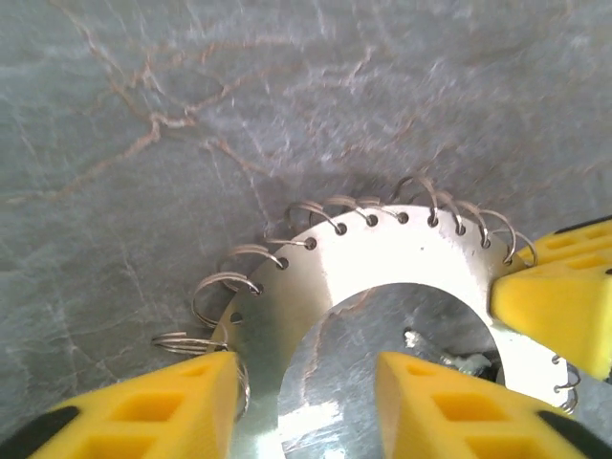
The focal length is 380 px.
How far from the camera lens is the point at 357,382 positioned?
0.154m

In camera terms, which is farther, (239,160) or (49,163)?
(239,160)

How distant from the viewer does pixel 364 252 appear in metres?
0.132

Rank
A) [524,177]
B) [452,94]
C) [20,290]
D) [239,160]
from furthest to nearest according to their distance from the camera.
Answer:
1. [524,177]
2. [452,94]
3. [239,160]
4. [20,290]

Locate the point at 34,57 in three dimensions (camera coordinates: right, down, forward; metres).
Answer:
(-0.080, -0.052, 0.112)

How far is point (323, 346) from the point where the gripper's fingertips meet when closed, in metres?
0.056

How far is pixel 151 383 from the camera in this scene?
7.3cm

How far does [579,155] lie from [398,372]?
26.6 centimetres

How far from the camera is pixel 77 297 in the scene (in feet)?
0.364

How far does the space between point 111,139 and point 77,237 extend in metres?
0.033

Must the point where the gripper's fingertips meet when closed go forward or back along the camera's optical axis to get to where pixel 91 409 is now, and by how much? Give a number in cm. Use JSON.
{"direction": "back", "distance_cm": 2.9}

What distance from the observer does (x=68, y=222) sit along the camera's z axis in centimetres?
11.2

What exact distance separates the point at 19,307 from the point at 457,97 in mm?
214

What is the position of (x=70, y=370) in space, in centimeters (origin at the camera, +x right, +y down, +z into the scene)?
(-6.7, 4.1, 10.8)

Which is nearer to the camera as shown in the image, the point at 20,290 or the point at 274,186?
the point at 20,290

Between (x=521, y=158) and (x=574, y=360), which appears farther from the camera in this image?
(x=521, y=158)

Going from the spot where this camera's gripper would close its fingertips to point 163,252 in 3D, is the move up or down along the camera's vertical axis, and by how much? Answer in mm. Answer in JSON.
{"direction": "up", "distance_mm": 27}

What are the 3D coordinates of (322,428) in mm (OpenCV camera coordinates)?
(8, 76, 144)

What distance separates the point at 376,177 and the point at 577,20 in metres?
0.245

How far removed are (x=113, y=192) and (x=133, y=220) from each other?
11 mm

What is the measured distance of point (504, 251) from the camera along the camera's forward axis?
0.146 m

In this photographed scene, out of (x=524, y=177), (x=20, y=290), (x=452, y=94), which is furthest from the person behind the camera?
(x=524, y=177)

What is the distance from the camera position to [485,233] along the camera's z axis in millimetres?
142

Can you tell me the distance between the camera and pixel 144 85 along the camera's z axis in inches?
4.99

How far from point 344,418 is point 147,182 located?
0.116m

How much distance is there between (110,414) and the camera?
0.064 m

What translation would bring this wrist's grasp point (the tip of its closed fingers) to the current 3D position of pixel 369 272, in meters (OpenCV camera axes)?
(0.023, -0.020, 0.039)
